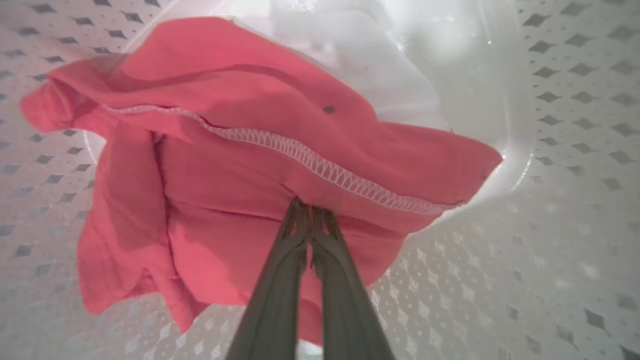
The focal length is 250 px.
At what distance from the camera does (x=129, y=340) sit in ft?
0.516

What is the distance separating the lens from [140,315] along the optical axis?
0.169 metres

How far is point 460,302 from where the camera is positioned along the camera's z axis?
0.470 ft

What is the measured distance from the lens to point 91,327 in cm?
14.4

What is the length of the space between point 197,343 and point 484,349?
0.606ft

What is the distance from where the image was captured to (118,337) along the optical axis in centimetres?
15.3

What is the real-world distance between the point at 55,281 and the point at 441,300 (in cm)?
22.8

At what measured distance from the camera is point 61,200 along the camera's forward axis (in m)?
0.142

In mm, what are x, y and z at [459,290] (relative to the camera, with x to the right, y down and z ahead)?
(82, 65, 148)

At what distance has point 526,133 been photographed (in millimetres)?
149

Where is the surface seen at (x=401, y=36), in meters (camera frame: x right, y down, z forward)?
(0.044, -0.078, 0.132)

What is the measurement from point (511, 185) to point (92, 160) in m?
0.274

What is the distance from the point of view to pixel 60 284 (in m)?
0.138

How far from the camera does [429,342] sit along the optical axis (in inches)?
5.46

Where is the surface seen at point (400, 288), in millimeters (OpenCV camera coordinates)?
(55, 74, 171)

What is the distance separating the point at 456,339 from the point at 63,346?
0.216m
